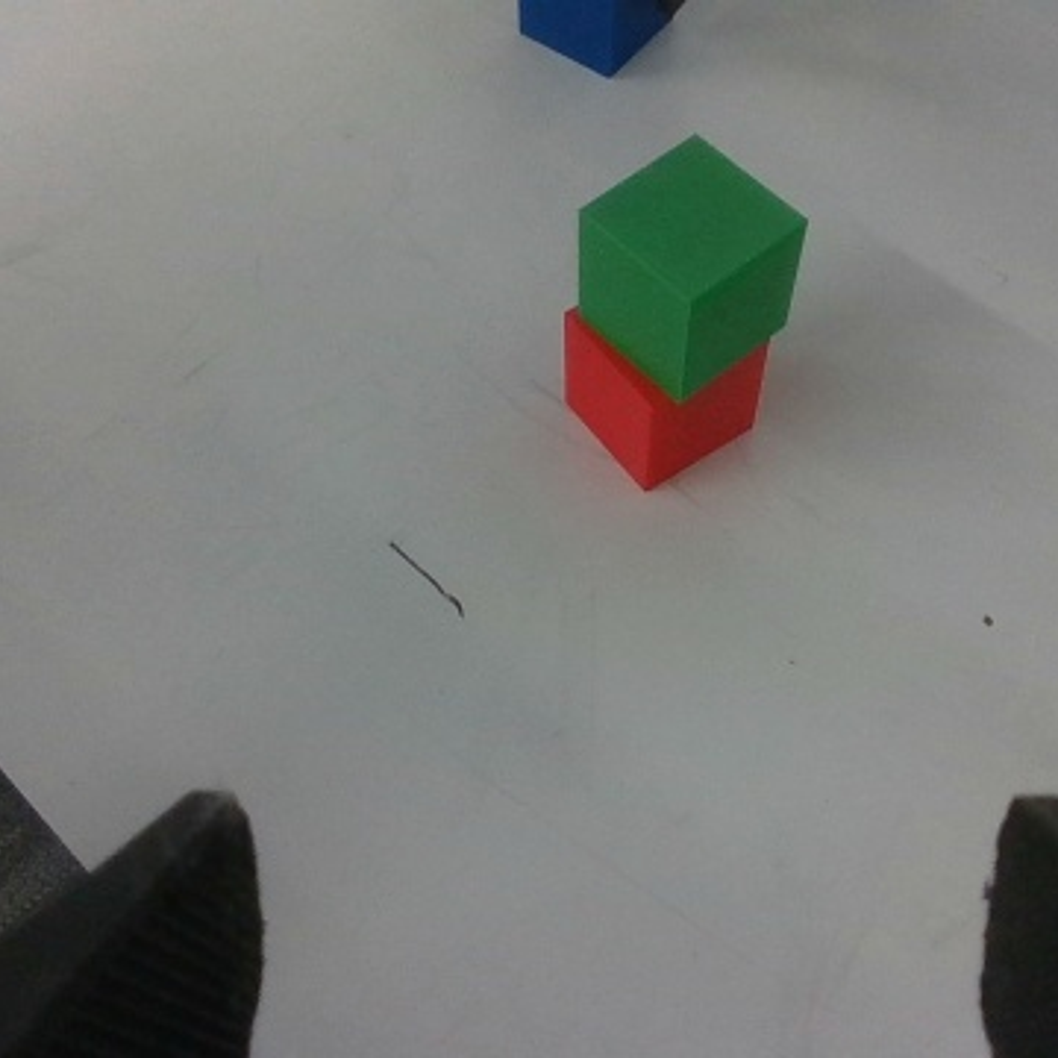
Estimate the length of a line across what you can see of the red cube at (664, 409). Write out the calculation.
Physical size ≈ 6.9 cm
Edge pixels: (564, 391), (752, 425)
Size in pixels = √((752 − 564)² + (425 − 391)²) = 191 px
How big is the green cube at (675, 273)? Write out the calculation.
Physical size ≈ 6.8 cm
Edge pixels: (611, 339), (762, 187)
Size in pixels = √((762 − 611)² + (339 − 187)²) = 214 px
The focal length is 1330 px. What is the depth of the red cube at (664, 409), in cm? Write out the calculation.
Distance = focal length × physical size / size in pixels = 1330 × 6.9 / 191 = 48.0 cm
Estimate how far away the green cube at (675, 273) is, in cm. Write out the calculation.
Distance = focal length × physical size / size in pixels = 1330 × 6.8 / 214 = 42.3 cm
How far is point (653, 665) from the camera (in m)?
0.442
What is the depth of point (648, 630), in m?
0.448
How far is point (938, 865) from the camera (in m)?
0.407
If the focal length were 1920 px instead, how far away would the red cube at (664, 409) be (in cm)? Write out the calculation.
Distance = focal length × physical size / size in pixels = 1920 × 6.9 / 191 = 69.4 cm
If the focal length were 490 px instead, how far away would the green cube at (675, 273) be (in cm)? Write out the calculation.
Distance = focal length × physical size / size in pixels = 490 × 6.8 / 214 = 15.6 cm
